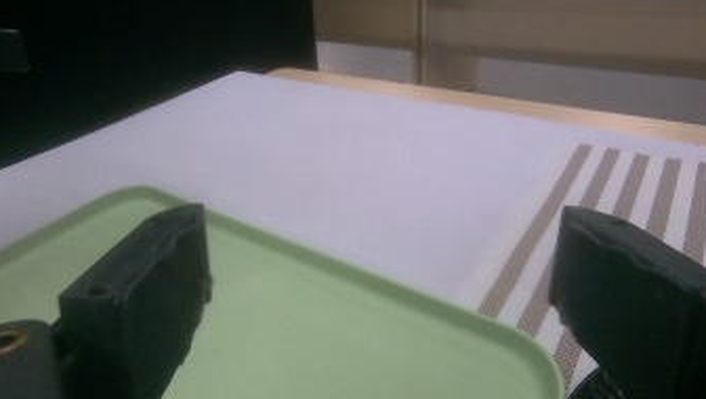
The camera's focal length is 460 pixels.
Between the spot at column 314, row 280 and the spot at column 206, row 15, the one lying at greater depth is the spot at column 206, row 15.
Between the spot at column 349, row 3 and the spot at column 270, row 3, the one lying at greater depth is the spot at column 349, row 3.
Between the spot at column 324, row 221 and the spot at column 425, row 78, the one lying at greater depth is the spot at column 425, row 78.
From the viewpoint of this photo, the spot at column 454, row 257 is 0.31 m away.
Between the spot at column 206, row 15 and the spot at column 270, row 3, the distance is 0.25 m.
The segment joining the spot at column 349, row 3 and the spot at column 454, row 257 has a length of 1.72 m.
